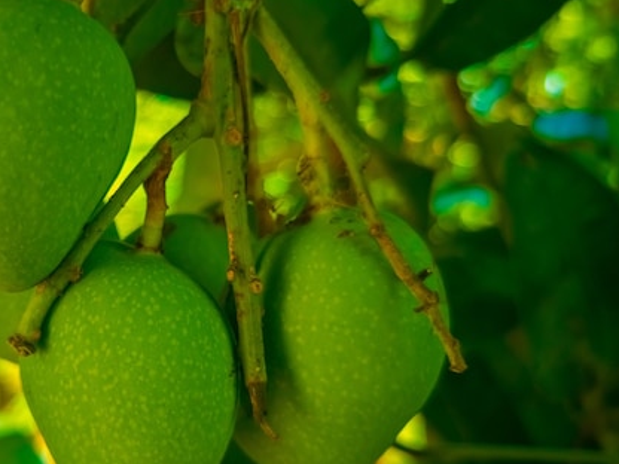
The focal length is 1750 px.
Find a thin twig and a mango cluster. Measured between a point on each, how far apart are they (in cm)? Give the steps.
Thin twig: at (354, 165), depth ~ 57.5 cm
Mango cluster: at (142, 308), depth ~ 54.7 cm
Gap across the image ~ 8.4 cm
Depth gap = 57.5 - 54.7 = 2.8 cm
Total distance = sqrt(gap across the image**2 + depth gap**2) = sqrt(8.4**2 + 2.8**2) = 8.9 cm
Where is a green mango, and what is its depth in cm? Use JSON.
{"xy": [14, 133], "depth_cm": 52.5}
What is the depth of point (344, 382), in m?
0.567
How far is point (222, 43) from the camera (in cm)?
55.9
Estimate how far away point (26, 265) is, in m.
0.541
